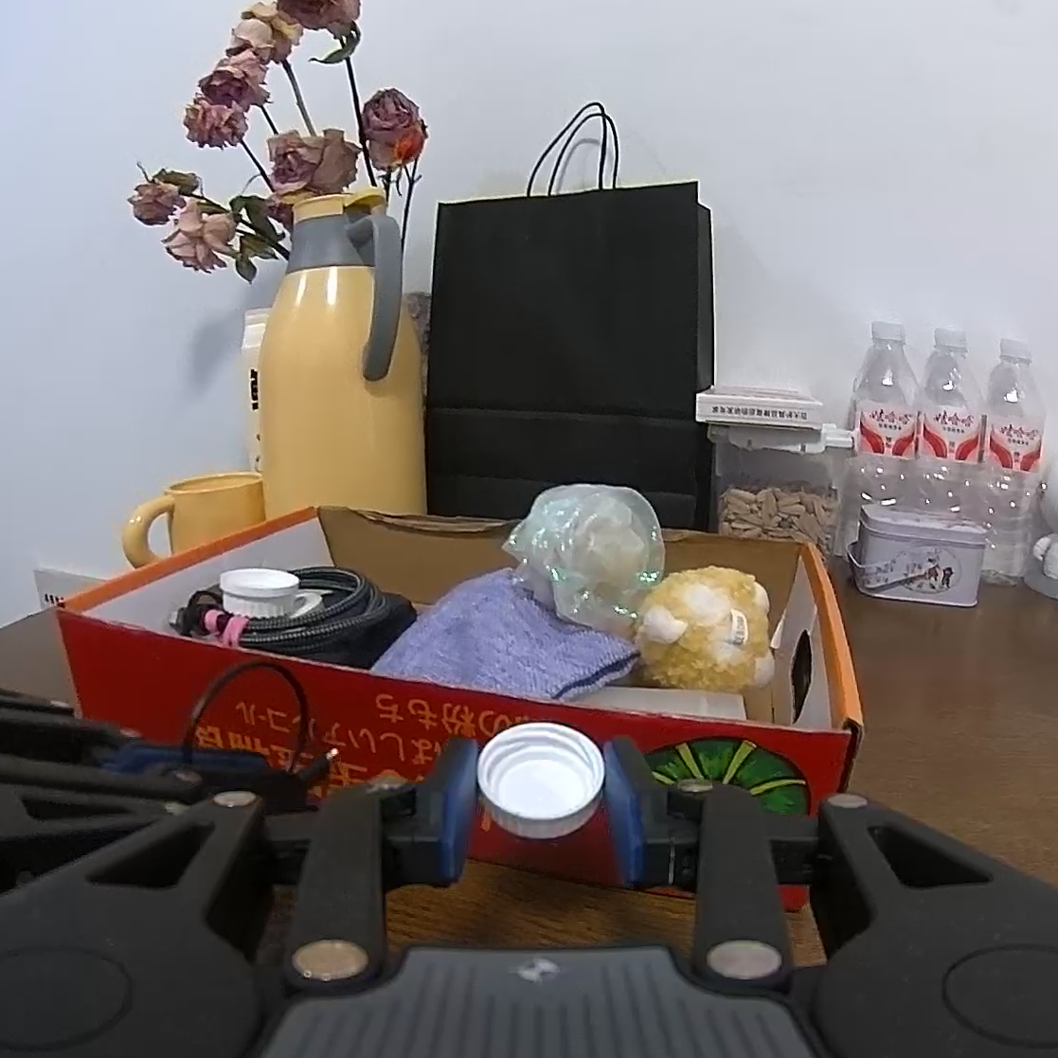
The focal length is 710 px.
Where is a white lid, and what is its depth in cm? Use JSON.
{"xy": [536, 773], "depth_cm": 13.6}
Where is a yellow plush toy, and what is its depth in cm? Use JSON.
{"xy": [705, 623], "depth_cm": 26.1}
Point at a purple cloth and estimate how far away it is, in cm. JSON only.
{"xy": [489, 636], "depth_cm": 28.5}
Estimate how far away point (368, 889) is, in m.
0.068
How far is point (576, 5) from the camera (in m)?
0.563
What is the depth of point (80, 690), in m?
0.279
